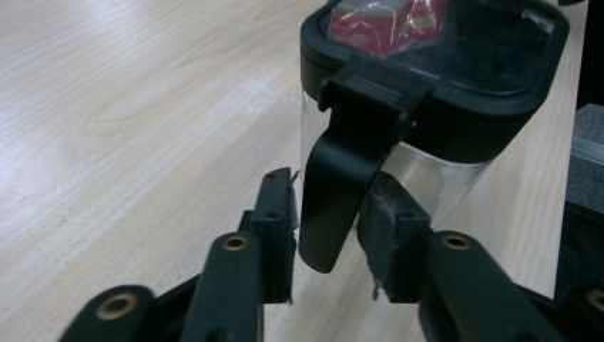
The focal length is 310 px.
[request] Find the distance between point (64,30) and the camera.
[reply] 0.288 metres
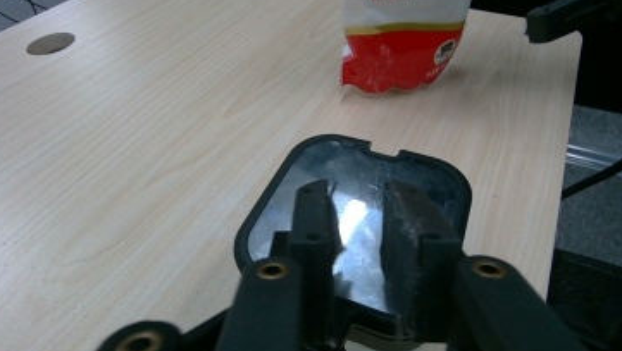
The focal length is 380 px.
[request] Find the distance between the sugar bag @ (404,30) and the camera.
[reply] 0.270 metres
